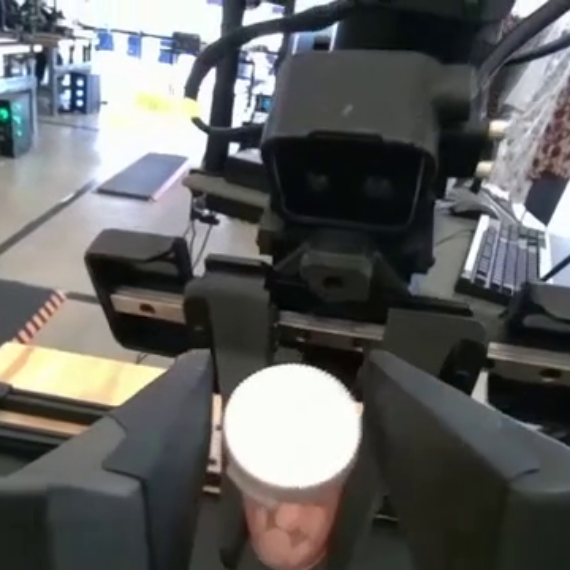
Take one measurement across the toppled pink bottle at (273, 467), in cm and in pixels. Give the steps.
True size ≈ 2.3 cm
Edges: (227, 467), (352, 467)
Size in pixels = 352 - 227 = 125 px
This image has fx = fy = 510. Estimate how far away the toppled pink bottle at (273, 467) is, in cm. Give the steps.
Distance from the camera = focal length × true size / size in pixels = 510 × 2.3 / 125 = 9.4 cm
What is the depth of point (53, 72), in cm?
514.8
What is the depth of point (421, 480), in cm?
7.8
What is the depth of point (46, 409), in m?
0.580
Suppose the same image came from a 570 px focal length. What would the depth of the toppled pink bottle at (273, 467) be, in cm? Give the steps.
Distance from the camera = focal length × true size / size in pixels = 570 × 2.3 / 125 = 10.5 cm
